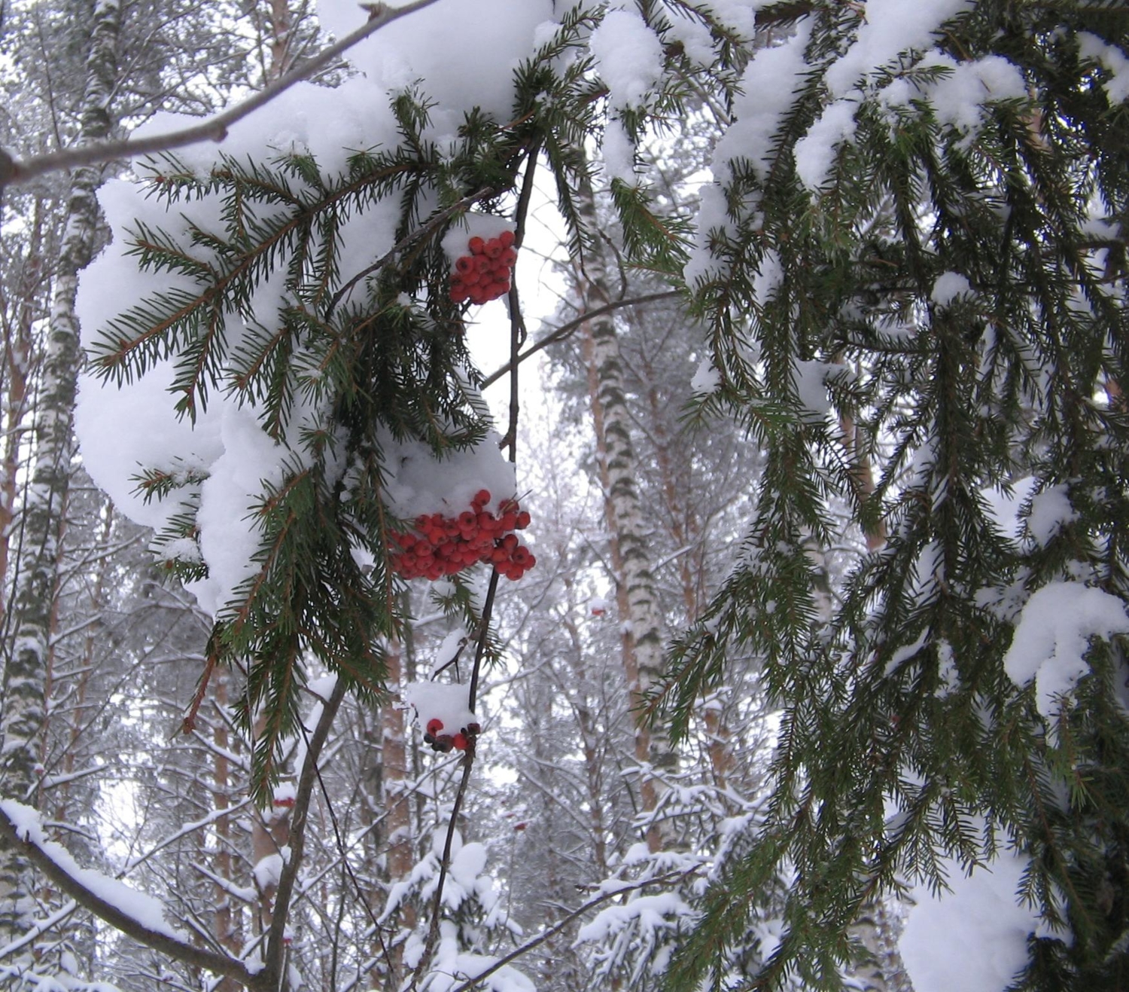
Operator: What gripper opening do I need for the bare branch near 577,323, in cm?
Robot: 0.6 centimetres
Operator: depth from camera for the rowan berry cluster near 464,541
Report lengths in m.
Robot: 0.866 metres
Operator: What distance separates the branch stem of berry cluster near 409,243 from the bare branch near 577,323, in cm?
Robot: 20.2 centimetres
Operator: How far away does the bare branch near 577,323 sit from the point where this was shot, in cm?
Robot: 97.4 centimetres
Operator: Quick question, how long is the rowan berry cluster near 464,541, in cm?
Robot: 10.3 centimetres
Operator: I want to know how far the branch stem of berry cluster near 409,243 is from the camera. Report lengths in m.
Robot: 0.814 metres
